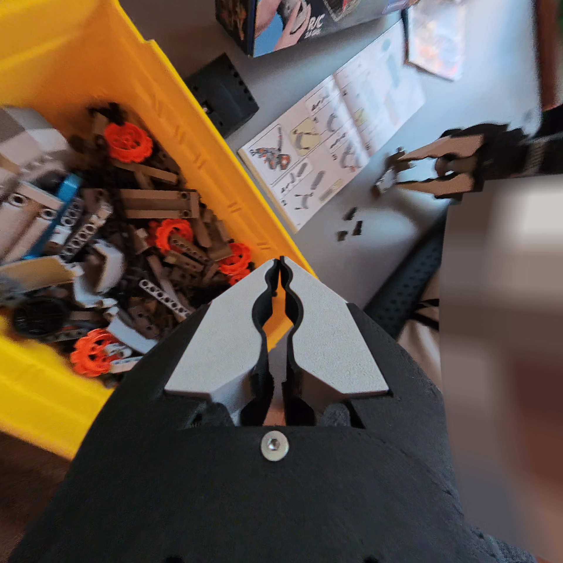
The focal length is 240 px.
Say how far pixel (22, 202) is from the yellow bin at pixel (182, 128). Answer in m. 0.121
Is it the yellow bin at pixel (182, 128) or pixel (388, 252) that's closer to the camera? yellow bin at pixel (182, 128)
distance from camera to pixel (339, 418)? Answer in m. 0.058
Length of the straight line joining pixel (110, 153) and pixel (8, 87)? Answer in m. 0.063
What's the distance to pixel (22, 202) from the camera position? Answer in m. 0.161
